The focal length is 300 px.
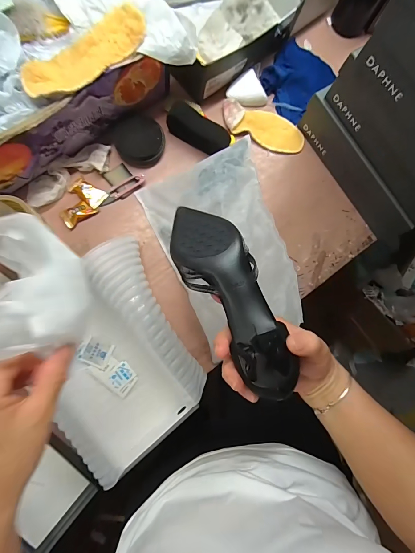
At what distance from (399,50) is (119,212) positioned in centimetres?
48.4

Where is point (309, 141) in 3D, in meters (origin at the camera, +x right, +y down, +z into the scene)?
(0.209, -0.278, 0.624)

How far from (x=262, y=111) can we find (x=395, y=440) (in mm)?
586

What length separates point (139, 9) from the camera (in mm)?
452

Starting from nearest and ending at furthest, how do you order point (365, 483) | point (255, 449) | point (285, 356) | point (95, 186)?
point (285, 356) → point (365, 483) → point (255, 449) → point (95, 186)

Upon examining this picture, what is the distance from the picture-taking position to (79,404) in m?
0.484

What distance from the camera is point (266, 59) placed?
0.649m

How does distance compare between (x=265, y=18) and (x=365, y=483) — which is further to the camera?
(x=265, y=18)

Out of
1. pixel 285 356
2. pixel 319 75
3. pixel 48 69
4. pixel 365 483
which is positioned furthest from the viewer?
pixel 319 75

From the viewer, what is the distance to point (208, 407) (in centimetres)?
51.9

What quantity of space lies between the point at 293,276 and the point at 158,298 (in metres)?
0.250

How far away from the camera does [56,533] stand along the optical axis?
49.0 centimetres

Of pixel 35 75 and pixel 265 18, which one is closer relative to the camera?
pixel 35 75

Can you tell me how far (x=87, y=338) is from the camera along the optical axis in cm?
53.8

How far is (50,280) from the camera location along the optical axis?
0.806 feet

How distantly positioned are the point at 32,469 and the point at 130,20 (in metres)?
0.577

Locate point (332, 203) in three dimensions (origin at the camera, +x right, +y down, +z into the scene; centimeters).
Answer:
(25.7, -15.0, 62.4)

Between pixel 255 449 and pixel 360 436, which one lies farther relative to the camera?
pixel 255 449

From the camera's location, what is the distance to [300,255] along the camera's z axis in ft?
1.972

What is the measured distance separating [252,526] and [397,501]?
0.525 feet

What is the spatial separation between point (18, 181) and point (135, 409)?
17.66 inches

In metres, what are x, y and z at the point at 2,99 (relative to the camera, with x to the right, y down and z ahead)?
(-0.289, -0.250, 0.428)

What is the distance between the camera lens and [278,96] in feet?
2.088
